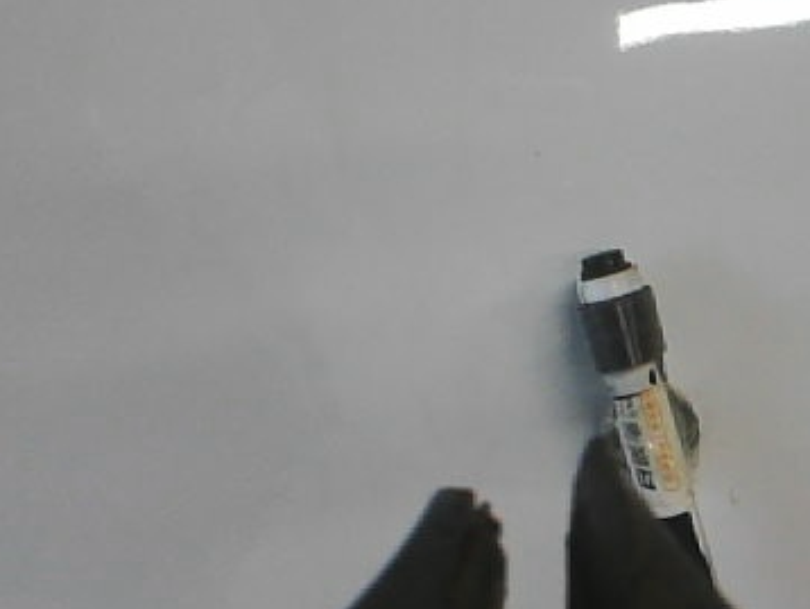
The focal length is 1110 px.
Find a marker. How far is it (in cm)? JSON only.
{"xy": [655, 419], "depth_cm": 32.4}
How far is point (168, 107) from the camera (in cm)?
33.3
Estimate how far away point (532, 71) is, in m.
0.330
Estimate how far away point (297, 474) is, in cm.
35.5
